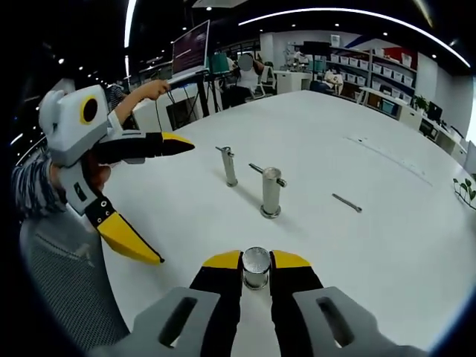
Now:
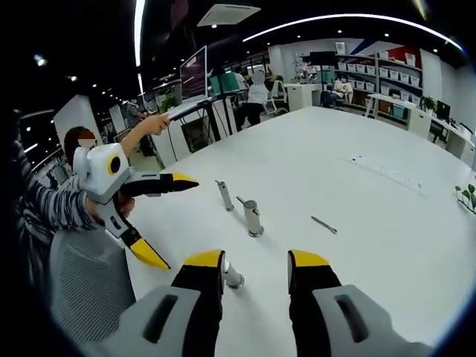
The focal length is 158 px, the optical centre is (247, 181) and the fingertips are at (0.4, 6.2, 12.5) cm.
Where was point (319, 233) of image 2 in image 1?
[342, 212]
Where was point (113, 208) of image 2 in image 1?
[80, 173]
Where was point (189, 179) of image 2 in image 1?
[182, 140]
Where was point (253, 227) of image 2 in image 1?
[269, 205]
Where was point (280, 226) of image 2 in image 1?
[298, 205]
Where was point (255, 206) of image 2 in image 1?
[278, 175]
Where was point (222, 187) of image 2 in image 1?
[227, 154]
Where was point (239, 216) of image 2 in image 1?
[248, 193]
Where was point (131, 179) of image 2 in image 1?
[108, 138]
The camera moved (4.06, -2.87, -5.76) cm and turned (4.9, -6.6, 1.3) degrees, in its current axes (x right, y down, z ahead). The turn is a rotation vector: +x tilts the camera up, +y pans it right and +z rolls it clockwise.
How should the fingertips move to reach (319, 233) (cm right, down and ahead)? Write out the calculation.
Match in image 1: (342, 212)
Lens distortion: too large to triangulate
Depth ~ 22.7 cm
Right of the camera ~ 11.7 cm
Down from the camera ~ 8.3 cm
Offset = (right, down, depth) - fingertips = (11.7, 8.3, 22.7) - (0.4, 6.2, 12.5) = (11.3, 2.1, 10.2) cm
Between the fingers? no
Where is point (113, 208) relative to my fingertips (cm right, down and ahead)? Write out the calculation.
Match in image 1: (80, 173)
Lens distortion: too large to triangulate
Depth ~ 14.7 cm
Right of the camera ~ -17.4 cm
Down from the camera ~ 3.5 cm
Offset = (right, down, depth) - fingertips = (-17.4, 3.5, 14.7) - (0.4, 6.2, 12.5) = (-17.8, -2.7, 2.2) cm
Between the fingers? no
